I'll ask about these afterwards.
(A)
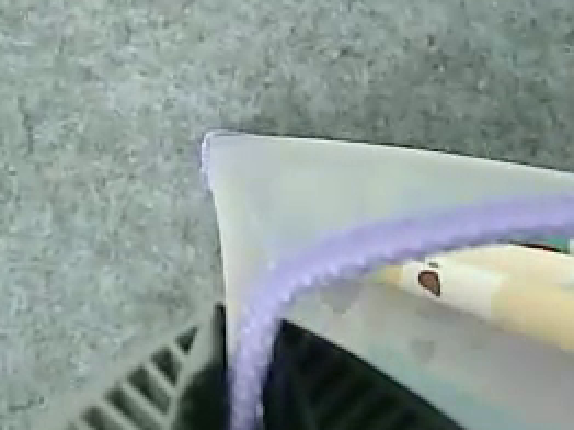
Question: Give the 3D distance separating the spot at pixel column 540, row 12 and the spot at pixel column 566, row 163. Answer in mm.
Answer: 53 millimeters

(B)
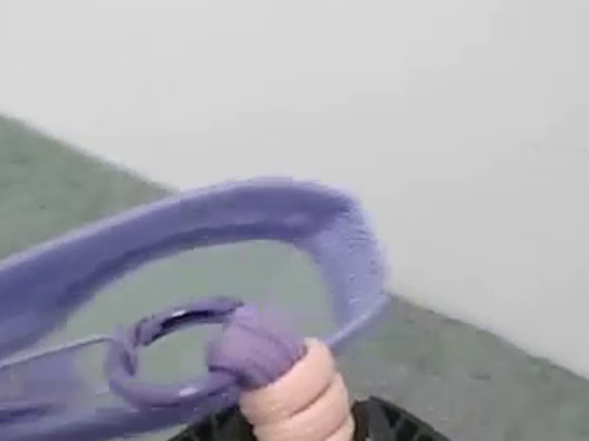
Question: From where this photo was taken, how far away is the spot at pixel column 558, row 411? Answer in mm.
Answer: 462 millimeters

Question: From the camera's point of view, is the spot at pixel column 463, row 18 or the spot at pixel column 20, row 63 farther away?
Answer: The spot at pixel column 20, row 63

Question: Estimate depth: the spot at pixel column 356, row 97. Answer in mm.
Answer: 447 millimeters

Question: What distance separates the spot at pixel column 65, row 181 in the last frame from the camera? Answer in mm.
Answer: 479 millimeters

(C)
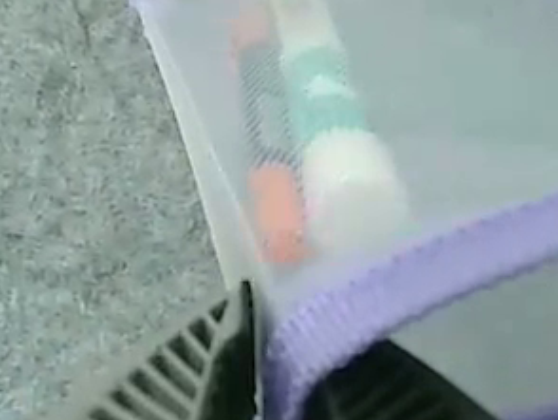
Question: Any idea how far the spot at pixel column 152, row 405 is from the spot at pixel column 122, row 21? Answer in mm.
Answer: 209 millimeters

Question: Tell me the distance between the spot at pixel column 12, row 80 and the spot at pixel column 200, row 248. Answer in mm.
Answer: 83 millimeters

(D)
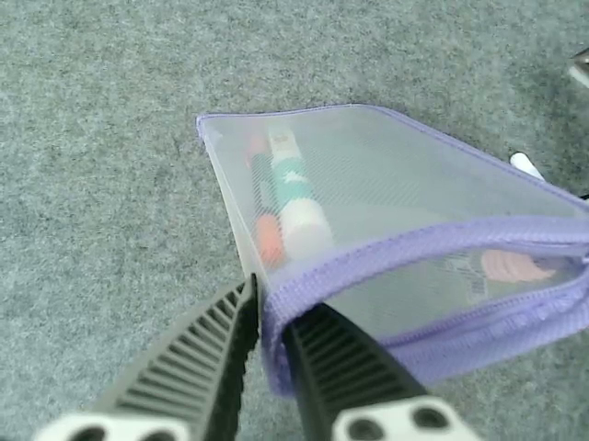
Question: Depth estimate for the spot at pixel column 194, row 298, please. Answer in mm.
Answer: 274 millimeters

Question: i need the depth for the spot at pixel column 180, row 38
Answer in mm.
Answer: 300 millimeters

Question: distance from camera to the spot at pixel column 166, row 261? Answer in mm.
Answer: 276 millimeters

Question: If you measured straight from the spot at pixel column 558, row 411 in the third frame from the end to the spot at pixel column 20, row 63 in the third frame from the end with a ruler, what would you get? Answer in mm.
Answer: 379 millimeters

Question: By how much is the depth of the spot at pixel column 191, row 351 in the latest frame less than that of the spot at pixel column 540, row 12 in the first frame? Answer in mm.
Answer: 235 millimeters

